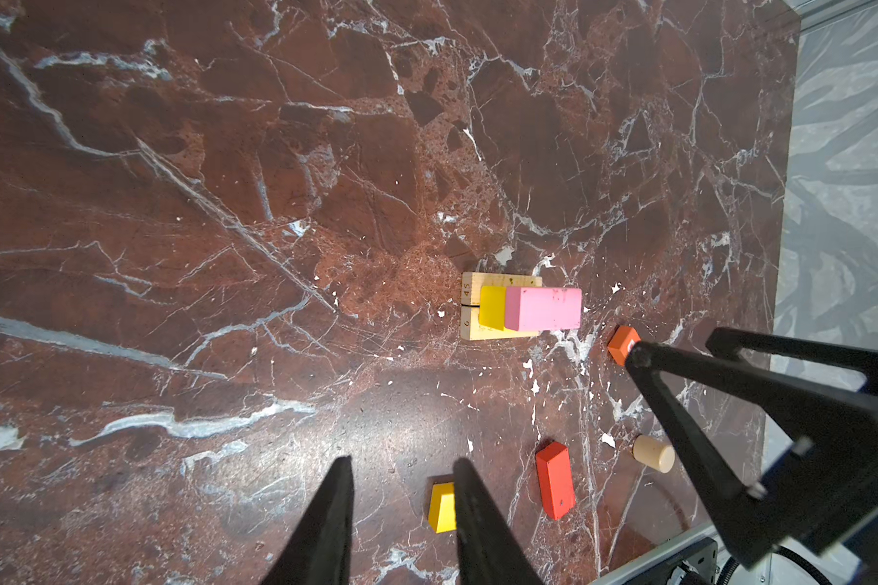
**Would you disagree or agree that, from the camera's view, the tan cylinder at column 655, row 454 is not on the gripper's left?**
Agree.

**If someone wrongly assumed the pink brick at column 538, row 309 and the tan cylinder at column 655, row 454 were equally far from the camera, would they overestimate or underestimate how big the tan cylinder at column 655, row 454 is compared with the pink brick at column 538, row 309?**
Underestimate.

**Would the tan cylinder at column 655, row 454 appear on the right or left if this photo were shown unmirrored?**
Right.

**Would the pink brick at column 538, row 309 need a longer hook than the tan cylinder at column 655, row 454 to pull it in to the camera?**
No.

